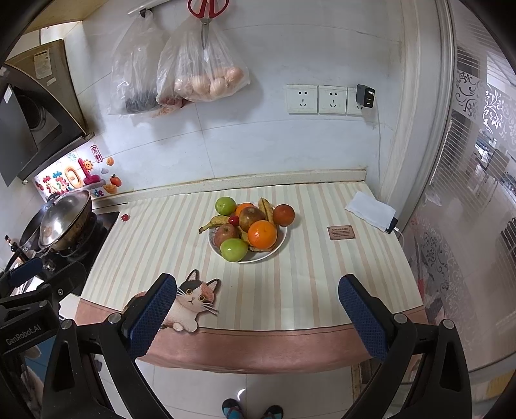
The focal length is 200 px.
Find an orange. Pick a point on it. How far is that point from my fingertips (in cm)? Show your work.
Where the fingertips would meet: pixel (258, 274), depth ≈ 12.9 cm
Orange: pixel (262, 234), depth ≈ 41.9 cm
Ahead = object depth - fingertip depth = 41.9 - 12.9 = 29.0 cm
Right of the fingertips ≈ 1.2 cm
Down from the fingertips ≈ -0.5 cm
Straight-line distance = sqrt(ahead^2 + right^2 + down^2) = sqrt(29.0^2 + 1.2^2 + (-0.5)^2) = 29.0 cm
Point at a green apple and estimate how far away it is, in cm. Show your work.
Pixel: (233, 249)
Opposite edges: (220, 250), (247, 250)
Apparent span = 247 - 220 = 27 px
True span ≈ 6.0 cm
Depth = focal length * true span / apparent span = 200 * 6.0 / 27 = 44.4 cm
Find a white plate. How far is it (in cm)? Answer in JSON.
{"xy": [253, 256], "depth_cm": 46.5}
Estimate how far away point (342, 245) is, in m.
0.474
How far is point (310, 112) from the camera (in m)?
0.492
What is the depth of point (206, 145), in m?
0.583
